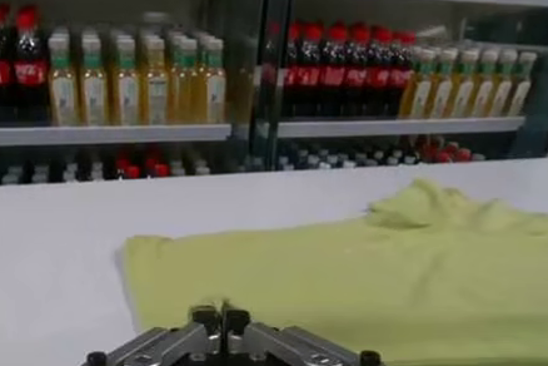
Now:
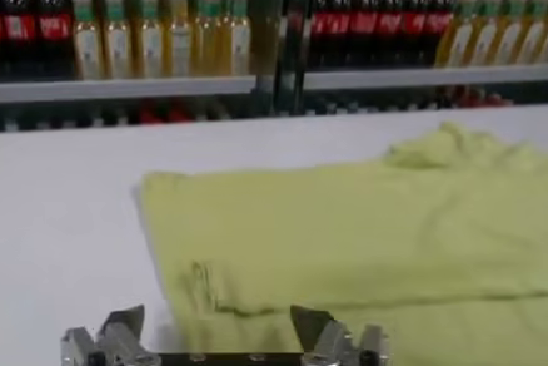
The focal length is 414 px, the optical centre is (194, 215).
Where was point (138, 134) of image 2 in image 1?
[115, 190]
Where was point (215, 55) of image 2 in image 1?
[191, 104]
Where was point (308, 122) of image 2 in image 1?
[287, 176]
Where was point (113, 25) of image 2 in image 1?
[89, 73]
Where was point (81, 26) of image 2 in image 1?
[58, 73]
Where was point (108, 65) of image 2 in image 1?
[83, 112]
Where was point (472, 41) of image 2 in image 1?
[431, 96]
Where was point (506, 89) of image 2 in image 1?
[463, 138]
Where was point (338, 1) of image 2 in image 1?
[308, 56]
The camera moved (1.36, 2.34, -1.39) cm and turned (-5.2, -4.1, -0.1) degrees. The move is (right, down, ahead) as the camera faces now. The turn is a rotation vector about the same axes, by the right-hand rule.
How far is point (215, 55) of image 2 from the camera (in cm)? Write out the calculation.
In image 1: (191, 104)
Lens distortion: small
Without the rotation = (191, 104) rotated by (5.2, 4.1, 0.1) degrees = (221, 62)
Parallax in y = 62 - 55 = 7 px, too small to triangulate
Estimated depth ≈ 101.7 cm
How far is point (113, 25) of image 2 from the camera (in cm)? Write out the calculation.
In image 1: (89, 73)
Lens distortion: small
Without the rotation = (89, 73) rotated by (5.2, 4.1, 0.1) degrees = (117, 32)
Parallax in y = 32 - 25 = 7 px, too small to triangulate
Estimated depth ≈ 93.4 cm
